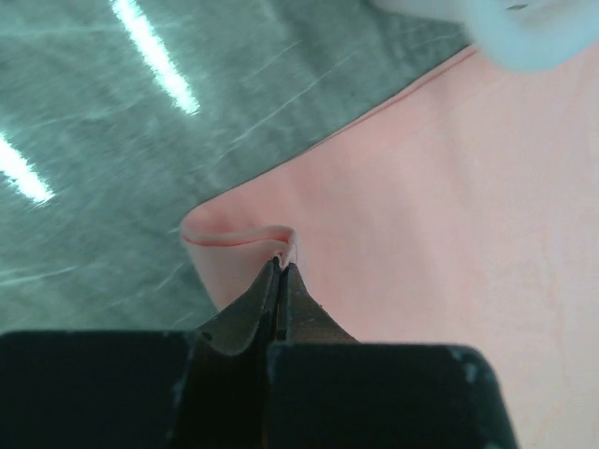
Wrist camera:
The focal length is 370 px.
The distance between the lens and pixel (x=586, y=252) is 357 mm.
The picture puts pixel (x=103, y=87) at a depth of 167 mm.
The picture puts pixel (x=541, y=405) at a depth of 407 mm.
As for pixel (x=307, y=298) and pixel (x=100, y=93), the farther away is pixel (x=100, y=93).
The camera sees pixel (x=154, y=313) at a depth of 206 mm.
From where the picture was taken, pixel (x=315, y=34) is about 198 mm away.
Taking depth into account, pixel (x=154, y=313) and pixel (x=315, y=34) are 179 mm apart.
